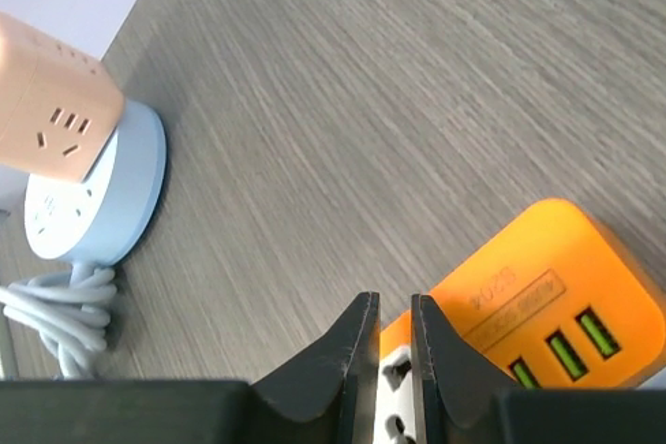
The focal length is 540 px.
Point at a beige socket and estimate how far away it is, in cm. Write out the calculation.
Position in the image: (44, 104)
Edges: (0, 162), (60, 42)
Apparent span = sqrt((60 - 0)^2 + (162 - 42)^2) = 134 px
Physical span: about 6.4 cm
Distance from the camera = focal length * physical span / apparent span = 540 * 6.4 / 134 = 25.8 cm
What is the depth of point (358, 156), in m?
0.218
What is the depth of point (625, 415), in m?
0.033
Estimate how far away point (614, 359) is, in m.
0.124
